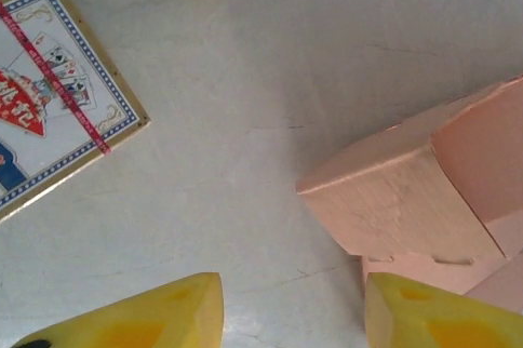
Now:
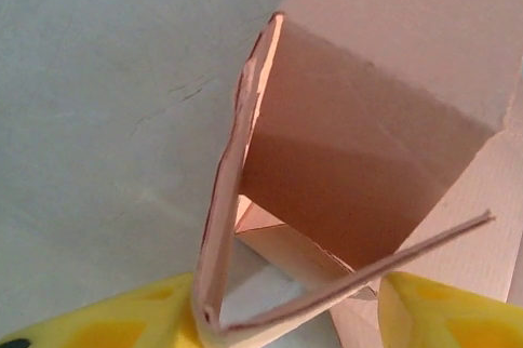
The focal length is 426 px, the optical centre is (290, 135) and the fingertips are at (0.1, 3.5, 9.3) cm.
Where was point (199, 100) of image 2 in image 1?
[298, 133]
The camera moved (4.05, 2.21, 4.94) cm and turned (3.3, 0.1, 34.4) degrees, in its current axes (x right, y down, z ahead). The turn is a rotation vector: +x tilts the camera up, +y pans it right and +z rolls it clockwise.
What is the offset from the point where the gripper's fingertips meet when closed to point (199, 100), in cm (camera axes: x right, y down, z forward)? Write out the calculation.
In image 1: (298, 133)
Lens distortion: small
Without the rotation = (298, 133) rotated by (-3.3, -0.1, -34.4) degrees = (302, 152)
Parallax in x = 302 - 199 = 103 px
Pixels from centre = 302 - 290 = 12 px
Depth = (focal length · move right - pixels from centre · move ahead) / parallax = (426 · 4.05 - 12 · 4.94) / 103 = (1725.3 - 59.28) / 103 = 1666.02 / 103 = 16.2 cm
Right of the camera = (x - centre x) · depth / focal length = (199 - 290) · 16.2 / 426 = -3.5 cm
Down from the camera = (y - centre y) · depth / focal length = (100 - 135) · 16.2 / 426 = -1.3 cm
Offset = (right, down, depth) - fingertips = (-3.5, -1.3, 16.2) - (0.1, 3.5, 9.3) = (-3.6, -4.8, 6.9) cm
Between the fingers? no
